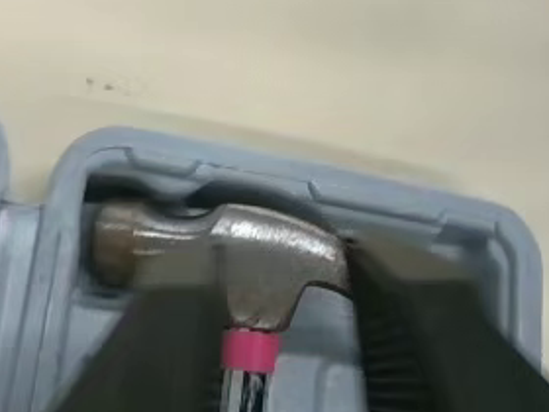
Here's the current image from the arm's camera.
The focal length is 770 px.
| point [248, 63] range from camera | 20 cm |
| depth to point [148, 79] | 19 cm |
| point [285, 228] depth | 17 cm |
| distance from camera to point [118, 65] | 19 cm |
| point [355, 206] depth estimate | 18 cm |
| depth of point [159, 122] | 19 cm |
